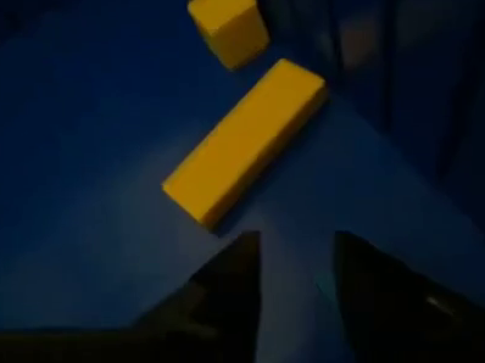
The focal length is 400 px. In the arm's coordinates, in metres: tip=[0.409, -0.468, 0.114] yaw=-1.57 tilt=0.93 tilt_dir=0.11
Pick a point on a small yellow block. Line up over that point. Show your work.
Small yellow block: at (228, 18)
Going straight down, the gripper lands at: (307, 306)
Error right in the picture: about -0.032 m
Error up in the picture: about 0.138 m
Picture right, in the arm's axes = (cos(yaw), sin(yaw)) = (cos(-1.57), sin(-1.57)) = (0.001, -1.000)
Picture up, in the arm's axes = (-sin(yaw), cos(yaw)) = (1.000, 0.001)
Move = error right * picture right + error up * picture up = -0.032 * (0.001, -1.000) + 0.138 * (1.000, 0.001) = (0.138, 0.032) m
New position = tip + move = (0.409, -0.468) + (0.138, 0.032) = (0.547, -0.436) m
Length of the move = sqrt(0.138^2 + 0.032^2) = 0.142 m
Lined up before moving (within 0.02 m)? 0.142 >= 0.02, so no
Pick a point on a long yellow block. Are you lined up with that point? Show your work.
Long yellow block: at (241, 141)
Going straight down, the gripper lands at: (307, 306)
Error right in the picture: about -0.027 m
Error up in the picture: about 0.074 m
Picture right, in the arm's axes = (cos(yaw), sin(yaw)) = (cos(-1.57), sin(-1.57)) = (0.001, -1.000)
Picture up, in the arm's axes = (-sin(yaw), cos(yaw)) = (1.000, 0.001)
Move = error right * picture right + error up * picture up = -0.027 * (0.001, -1.000) + 0.074 * (1.000, 0.001) = (0.074, 0.027) m
New position = tip + move = (0.409, -0.468) + (0.074, 0.027) = (0.483, -0.441) m
Length of the move = sqrt(0.074^2 + 0.027^2) = 0.079 m
Lined up (within 0.02 m)? 0.079 >= 0.02, so no
